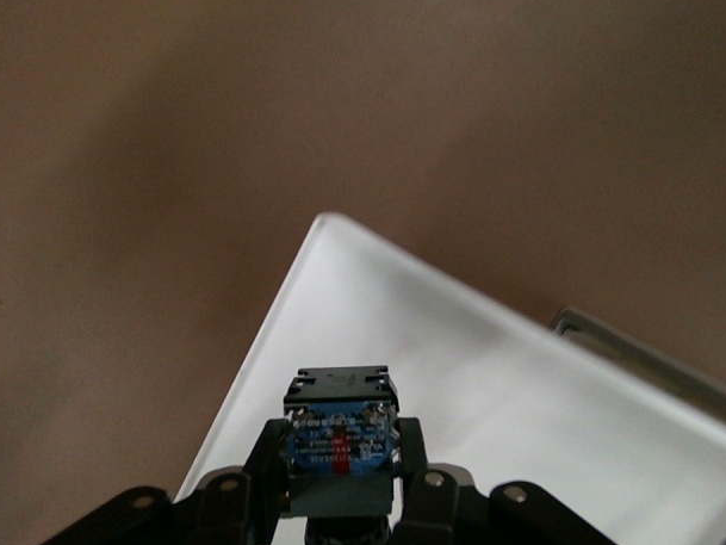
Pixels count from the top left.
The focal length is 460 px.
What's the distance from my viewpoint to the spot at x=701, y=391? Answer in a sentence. The spot at x=701, y=391 appears at a camera distance of 42.7 centimetres.
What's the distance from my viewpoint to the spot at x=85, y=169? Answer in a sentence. The scene depth at the spot at x=85, y=169 is 38.9 centimetres.
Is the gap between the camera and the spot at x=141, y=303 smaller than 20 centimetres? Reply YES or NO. NO
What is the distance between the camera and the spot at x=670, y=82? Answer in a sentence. Looking through the camera, the spot at x=670, y=82 is about 38.4 centimetres away.
